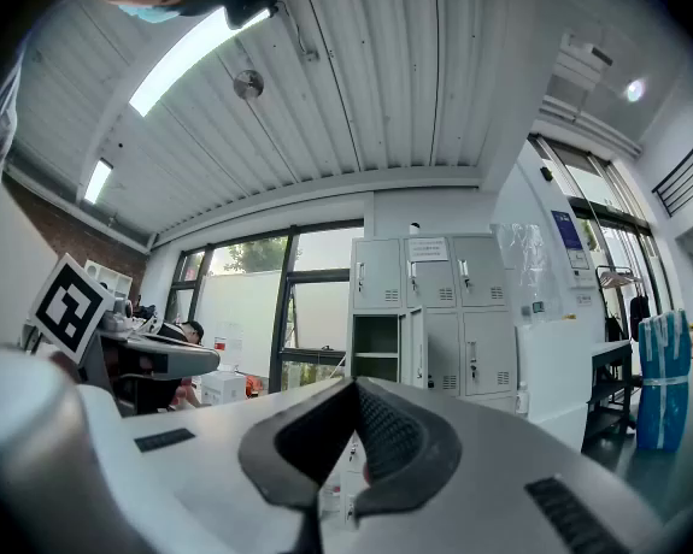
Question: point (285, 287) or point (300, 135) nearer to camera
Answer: Looking at point (285, 287) and point (300, 135), what sits nearer the lens is point (300, 135).

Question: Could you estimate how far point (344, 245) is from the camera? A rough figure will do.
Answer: The distance between the camera and point (344, 245) comes out to 7ft.

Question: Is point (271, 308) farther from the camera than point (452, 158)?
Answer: yes

